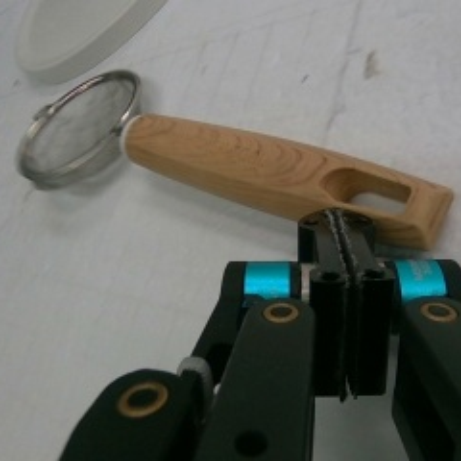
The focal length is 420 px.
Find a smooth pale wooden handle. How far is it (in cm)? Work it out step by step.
Location: (289, 177)
Opposite edges: (275, 214), (293, 142)
Size in the image = √((293 − 275)² + (214 − 142)²) = 74 px
Physical size ≈ 1.9 cm
Distance from the camera = focal length × physical size ÷ size in the image = 420 × 1.9 ÷ 74 = 10.8 cm
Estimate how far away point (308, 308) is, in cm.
6.7
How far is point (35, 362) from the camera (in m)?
0.167
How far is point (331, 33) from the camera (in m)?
0.149
